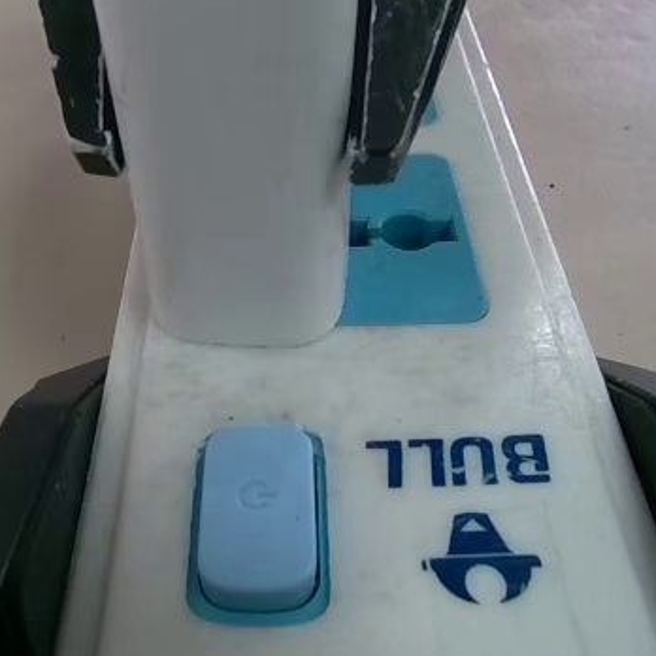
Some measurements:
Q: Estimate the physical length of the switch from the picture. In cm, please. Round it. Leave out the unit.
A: 2
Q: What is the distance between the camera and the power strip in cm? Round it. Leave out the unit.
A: 8
